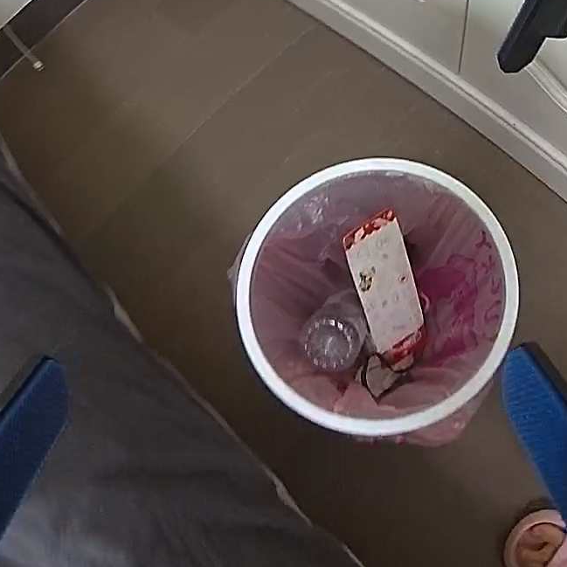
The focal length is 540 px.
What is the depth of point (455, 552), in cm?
58.1
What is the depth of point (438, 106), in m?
0.827
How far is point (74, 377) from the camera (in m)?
0.299
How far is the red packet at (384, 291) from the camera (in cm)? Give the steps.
Actual span ≈ 6.0 cm
Endpoints: (360, 298), (415, 283)
Apparent span = √((415 - 360)² + (298 - 283)²) = 57 px
Distance = focal length × actual span / apparent span = 540 × 6.0 / 57 = 56.8 cm
